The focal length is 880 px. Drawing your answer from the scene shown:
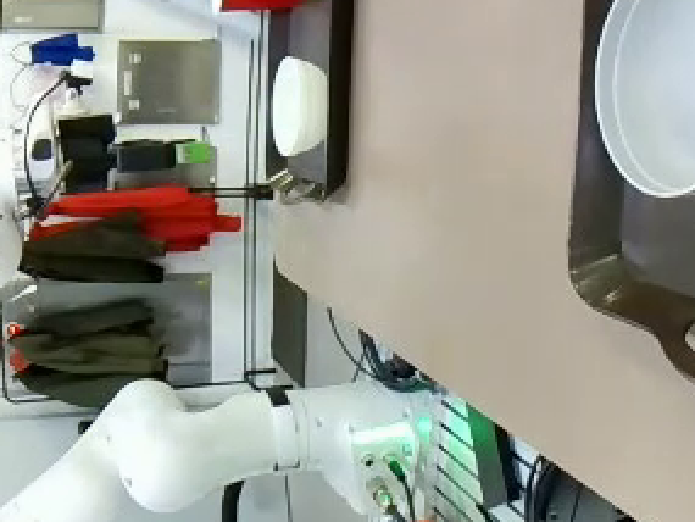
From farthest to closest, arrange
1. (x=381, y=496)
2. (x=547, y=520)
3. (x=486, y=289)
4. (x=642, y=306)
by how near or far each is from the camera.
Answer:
(x=381, y=496) → (x=547, y=520) → (x=486, y=289) → (x=642, y=306)

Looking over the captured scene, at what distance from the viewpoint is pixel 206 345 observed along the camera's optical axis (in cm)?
455.4

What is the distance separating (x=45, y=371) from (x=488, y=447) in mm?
3648

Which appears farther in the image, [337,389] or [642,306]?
[337,389]

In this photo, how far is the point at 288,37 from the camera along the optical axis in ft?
3.88

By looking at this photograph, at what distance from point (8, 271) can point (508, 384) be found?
590mm

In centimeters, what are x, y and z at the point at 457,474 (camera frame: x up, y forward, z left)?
(-25.9, 104.6, -13.2)

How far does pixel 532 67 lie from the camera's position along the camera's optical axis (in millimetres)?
592

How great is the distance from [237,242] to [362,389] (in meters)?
3.36

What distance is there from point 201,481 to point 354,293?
296mm

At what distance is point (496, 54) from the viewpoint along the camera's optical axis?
0.65 meters

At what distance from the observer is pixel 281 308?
181.67 inches

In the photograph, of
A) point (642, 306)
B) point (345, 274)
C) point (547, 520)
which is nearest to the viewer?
point (642, 306)

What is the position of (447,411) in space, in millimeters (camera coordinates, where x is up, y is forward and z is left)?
(-183, 1067, -122)

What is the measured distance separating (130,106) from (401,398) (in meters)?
3.31

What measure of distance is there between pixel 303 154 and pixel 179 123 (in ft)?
10.89

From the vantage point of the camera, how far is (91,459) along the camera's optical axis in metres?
1.01

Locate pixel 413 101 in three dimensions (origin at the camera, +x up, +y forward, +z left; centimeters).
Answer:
(14.5, 79.3, -5.8)

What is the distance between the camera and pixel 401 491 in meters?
1.11

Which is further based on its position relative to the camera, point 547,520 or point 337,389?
point 337,389

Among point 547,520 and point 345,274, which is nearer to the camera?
point 547,520

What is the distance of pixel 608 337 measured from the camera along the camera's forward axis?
51.6 cm

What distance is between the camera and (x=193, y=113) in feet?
13.84
